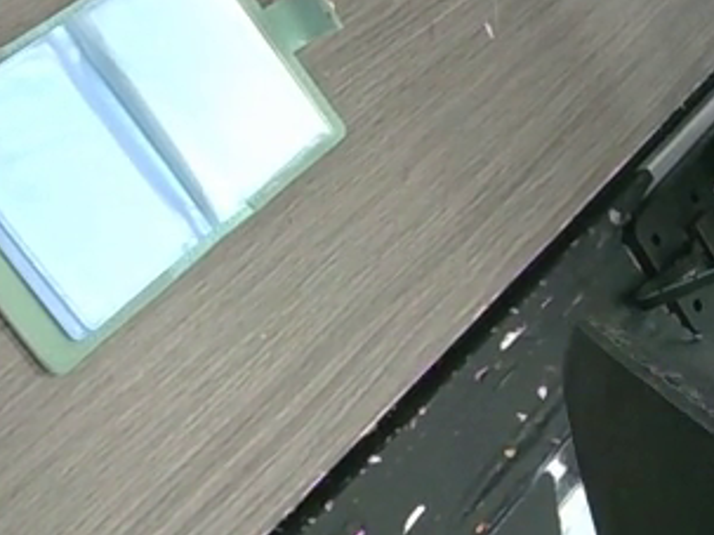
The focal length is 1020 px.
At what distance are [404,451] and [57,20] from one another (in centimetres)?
21.7

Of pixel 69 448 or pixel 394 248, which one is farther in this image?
pixel 394 248

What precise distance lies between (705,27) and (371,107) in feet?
0.799

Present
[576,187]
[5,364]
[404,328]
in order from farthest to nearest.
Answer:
[576,187] > [404,328] > [5,364]

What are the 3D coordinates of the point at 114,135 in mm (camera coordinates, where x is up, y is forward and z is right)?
(48, 360, -88)

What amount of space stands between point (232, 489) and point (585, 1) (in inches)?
12.25

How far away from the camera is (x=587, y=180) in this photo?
0.506 m

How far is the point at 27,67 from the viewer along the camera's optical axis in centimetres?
34.6

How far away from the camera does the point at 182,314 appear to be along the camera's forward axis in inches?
14.84

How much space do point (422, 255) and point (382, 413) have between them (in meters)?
0.071

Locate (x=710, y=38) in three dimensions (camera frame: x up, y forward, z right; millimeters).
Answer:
(129, 578, 197)

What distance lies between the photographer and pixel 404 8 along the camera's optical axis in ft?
1.504

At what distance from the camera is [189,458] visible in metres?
0.370

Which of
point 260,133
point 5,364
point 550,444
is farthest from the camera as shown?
point 550,444

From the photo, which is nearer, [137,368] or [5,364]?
[5,364]

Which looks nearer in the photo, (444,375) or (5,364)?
(5,364)

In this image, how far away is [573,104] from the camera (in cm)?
50.9

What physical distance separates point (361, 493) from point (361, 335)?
0.204 ft

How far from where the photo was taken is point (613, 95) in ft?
1.728

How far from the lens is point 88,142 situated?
0.354 m

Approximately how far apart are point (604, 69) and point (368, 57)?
14.6 cm

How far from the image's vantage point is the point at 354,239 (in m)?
0.425

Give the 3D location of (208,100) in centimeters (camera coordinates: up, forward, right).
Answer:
(6.4, 38.2, -5.7)
